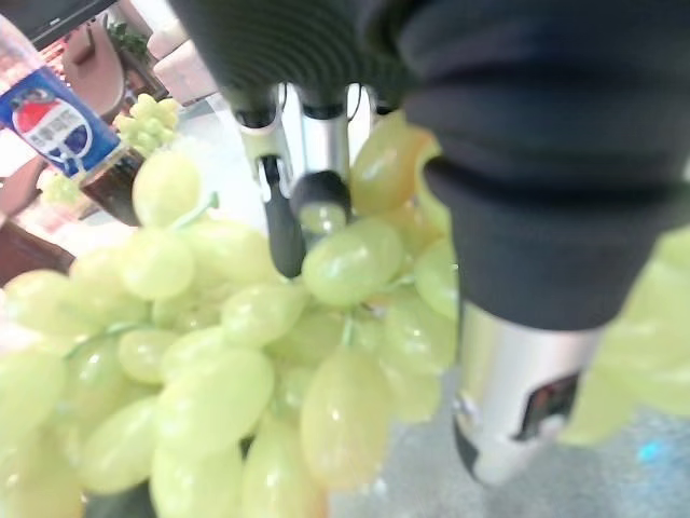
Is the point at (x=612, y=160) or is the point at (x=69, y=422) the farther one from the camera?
point at (x=69, y=422)
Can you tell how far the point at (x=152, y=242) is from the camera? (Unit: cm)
13
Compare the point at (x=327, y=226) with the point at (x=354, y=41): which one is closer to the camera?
point at (x=354, y=41)
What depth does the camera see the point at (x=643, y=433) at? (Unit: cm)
10
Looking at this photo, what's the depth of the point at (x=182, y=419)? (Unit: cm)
10
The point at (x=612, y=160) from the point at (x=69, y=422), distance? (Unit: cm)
17
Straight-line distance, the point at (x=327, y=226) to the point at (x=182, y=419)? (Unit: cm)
7
